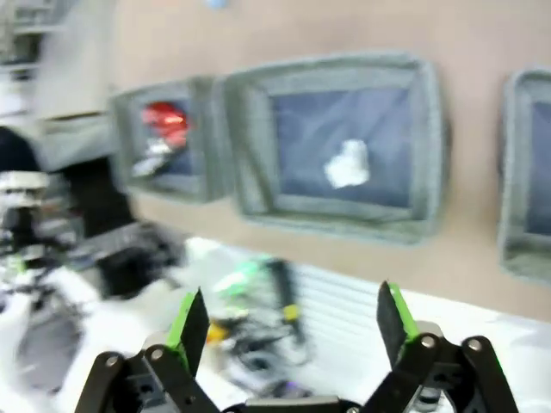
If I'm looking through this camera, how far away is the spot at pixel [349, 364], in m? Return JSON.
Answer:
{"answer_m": 0.731}
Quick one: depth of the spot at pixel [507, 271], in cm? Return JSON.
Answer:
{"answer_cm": 26.6}
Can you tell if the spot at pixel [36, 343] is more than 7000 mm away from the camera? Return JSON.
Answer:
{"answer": false}
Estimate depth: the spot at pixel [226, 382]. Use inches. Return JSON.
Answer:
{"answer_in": 36.4}
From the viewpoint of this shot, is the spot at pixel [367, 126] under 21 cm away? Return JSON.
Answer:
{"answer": false}
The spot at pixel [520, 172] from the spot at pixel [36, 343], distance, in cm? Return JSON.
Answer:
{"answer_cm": 468.0}
